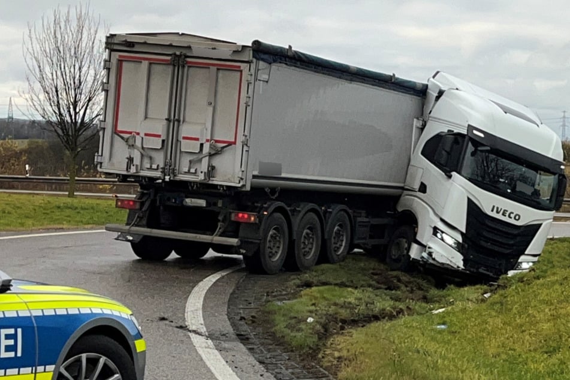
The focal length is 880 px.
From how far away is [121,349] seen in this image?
214 inches

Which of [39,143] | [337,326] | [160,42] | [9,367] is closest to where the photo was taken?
[9,367]

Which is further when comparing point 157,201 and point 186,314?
point 157,201

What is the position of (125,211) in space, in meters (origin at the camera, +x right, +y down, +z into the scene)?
(-4.80, 0.66, 26.48)

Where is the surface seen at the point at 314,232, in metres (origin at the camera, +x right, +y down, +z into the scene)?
(0.51, 0.73, 15.28)

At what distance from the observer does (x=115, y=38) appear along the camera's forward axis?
1382 cm

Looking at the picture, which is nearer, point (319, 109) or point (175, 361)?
point (175, 361)

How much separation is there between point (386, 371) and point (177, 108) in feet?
23.9

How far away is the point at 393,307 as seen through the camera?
1114cm

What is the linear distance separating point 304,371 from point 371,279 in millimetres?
6849

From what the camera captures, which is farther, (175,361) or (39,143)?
(39,143)

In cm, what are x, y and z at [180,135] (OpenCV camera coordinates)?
(-160, -84, 1352)

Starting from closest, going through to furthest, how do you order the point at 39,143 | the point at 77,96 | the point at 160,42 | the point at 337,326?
the point at 337,326 < the point at 160,42 < the point at 77,96 < the point at 39,143

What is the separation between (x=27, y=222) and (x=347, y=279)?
9.81 metres

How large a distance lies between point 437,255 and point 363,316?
5330 millimetres

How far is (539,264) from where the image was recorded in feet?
60.7

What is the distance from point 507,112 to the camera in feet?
54.2

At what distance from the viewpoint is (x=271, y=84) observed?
13.4 metres

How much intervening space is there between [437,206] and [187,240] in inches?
183

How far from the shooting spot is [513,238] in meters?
15.9

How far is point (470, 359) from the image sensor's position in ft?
25.9

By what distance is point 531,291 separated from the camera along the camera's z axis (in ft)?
35.9

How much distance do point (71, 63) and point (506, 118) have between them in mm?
19597
